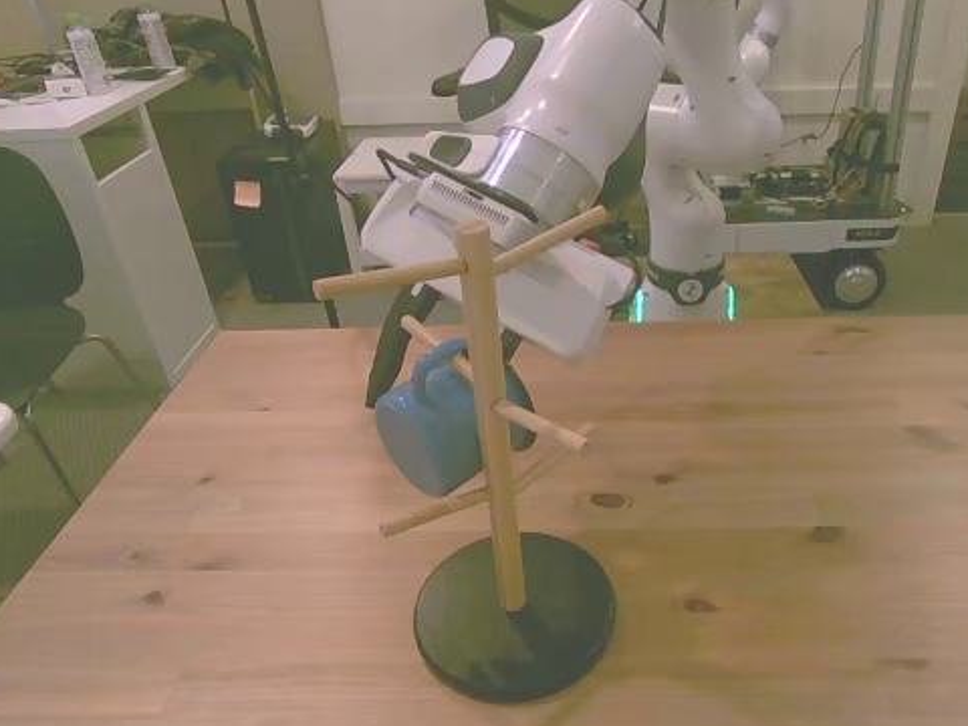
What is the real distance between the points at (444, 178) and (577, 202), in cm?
10.1
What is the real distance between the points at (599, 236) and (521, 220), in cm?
5.8
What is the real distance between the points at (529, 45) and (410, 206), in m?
0.151
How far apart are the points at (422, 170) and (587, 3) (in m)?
0.172
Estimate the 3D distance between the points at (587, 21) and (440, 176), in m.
0.153
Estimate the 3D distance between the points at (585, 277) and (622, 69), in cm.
15.1
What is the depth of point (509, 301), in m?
0.564
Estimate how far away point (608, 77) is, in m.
0.561
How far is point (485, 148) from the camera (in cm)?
57.0
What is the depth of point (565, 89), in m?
0.560
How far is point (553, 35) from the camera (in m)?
0.595
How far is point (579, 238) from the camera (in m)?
0.577
